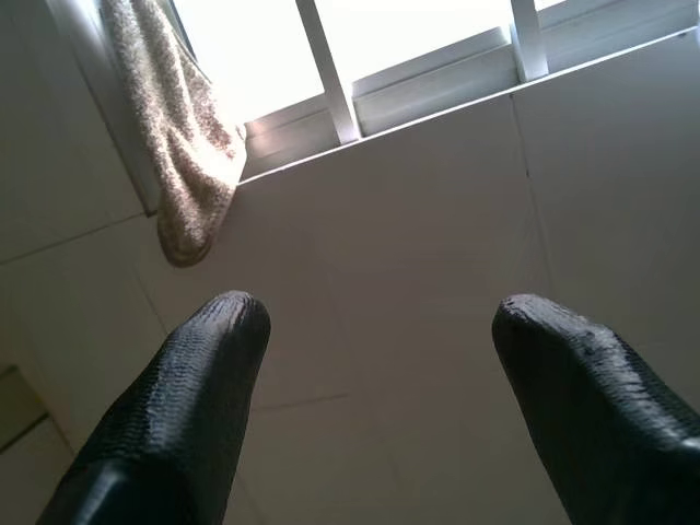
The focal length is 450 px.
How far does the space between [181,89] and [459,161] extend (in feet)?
0.830

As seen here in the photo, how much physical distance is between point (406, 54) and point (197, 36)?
0.689 feet

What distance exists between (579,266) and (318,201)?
22.4 centimetres

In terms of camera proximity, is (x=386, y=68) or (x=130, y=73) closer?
(x=130, y=73)

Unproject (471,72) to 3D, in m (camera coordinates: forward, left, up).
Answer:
(0.405, -0.110, 0.173)

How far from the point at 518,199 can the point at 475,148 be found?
5.4 cm

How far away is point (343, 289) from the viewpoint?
0.409 m

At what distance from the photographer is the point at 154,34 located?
0.391 meters

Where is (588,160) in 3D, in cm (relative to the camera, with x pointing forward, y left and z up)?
(33.8, -18.1, 7.8)

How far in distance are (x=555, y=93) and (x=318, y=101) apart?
21.6 cm

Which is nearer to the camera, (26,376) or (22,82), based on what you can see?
(22,82)

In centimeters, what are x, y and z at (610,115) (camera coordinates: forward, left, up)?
(32.6, -19.1, 10.8)

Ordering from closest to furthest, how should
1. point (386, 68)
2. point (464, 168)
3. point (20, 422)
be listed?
point (464, 168), point (386, 68), point (20, 422)

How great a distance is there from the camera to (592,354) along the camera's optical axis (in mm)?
70

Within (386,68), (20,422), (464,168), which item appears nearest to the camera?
(464,168)

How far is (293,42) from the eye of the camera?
1.427ft

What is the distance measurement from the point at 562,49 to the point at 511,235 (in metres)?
0.173

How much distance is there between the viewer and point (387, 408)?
44.7cm

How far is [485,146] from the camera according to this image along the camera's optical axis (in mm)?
348

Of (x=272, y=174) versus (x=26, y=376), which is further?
(x=26, y=376)

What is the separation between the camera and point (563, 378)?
7.3 cm

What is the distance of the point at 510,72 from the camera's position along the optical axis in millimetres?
399

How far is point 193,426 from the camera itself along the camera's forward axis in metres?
0.061
